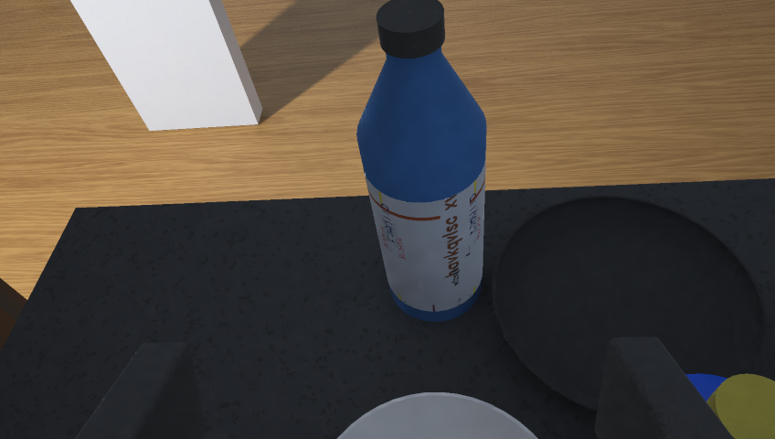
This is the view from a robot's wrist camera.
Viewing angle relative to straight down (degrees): 39
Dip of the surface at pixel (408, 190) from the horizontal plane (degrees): 90
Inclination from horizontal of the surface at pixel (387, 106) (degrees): 64
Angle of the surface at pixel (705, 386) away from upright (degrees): 36
